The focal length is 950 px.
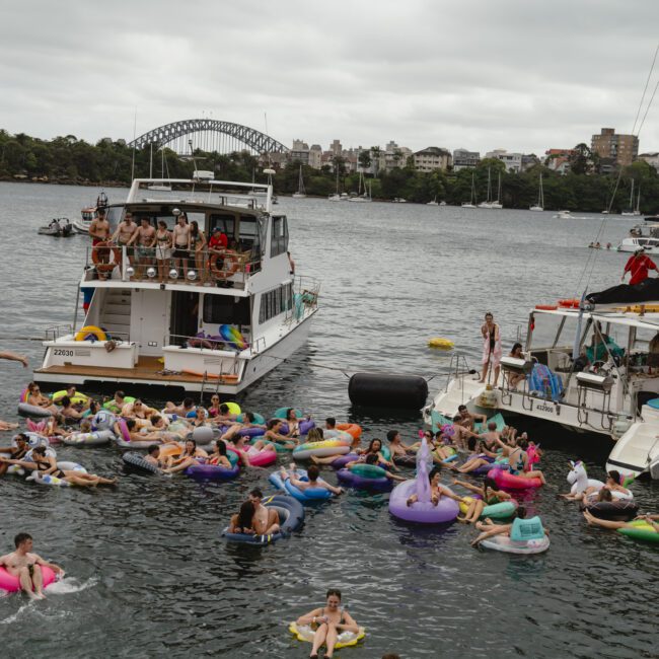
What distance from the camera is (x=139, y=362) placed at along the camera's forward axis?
30.2 m

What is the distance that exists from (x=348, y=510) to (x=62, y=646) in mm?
7982

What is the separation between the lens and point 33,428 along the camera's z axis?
25.2 metres

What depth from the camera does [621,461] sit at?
23594mm

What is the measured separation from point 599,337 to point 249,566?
1405 cm

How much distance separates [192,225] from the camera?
30141 millimetres

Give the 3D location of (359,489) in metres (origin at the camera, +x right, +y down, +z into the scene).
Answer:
(0.71, 3.79, 22.69)

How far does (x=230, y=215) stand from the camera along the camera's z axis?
1244 inches

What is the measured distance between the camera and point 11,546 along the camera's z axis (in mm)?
18344

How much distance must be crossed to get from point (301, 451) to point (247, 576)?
6.79 meters

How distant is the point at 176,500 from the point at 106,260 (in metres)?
11.5

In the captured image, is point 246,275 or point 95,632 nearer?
point 95,632

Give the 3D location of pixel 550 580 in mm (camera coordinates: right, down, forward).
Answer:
(4215, 4797, 18250)

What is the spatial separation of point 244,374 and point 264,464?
538cm

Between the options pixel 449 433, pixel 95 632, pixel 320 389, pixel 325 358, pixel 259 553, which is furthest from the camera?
pixel 325 358

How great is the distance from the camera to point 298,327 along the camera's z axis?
36656 millimetres

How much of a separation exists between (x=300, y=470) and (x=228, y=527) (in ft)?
11.9

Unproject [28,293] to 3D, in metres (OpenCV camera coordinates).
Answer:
(-17.89, -2.14, 56.81)

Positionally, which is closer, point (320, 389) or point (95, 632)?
point (95, 632)

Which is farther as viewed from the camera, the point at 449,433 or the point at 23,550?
the point at 449,433

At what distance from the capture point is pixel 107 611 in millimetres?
16062

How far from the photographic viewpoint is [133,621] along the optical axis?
15.8 meters

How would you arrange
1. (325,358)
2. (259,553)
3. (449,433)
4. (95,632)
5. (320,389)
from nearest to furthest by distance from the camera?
(95,632) < (259,553) < (449,433) < (320,389) < (325,358)
